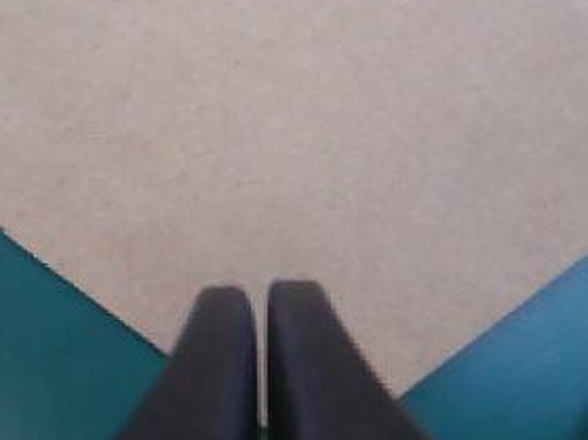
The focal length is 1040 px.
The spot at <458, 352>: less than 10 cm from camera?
no
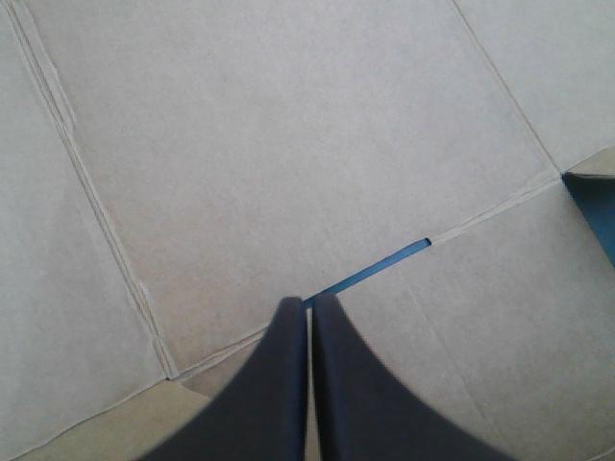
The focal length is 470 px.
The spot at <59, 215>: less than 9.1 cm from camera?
no
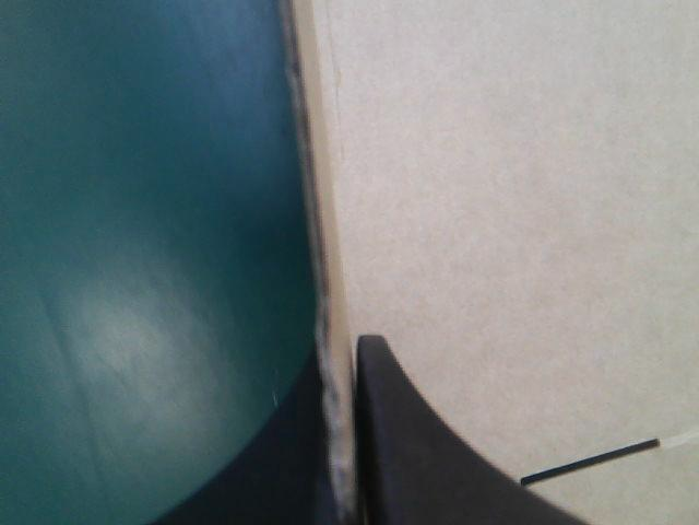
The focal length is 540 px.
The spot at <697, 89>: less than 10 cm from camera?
no
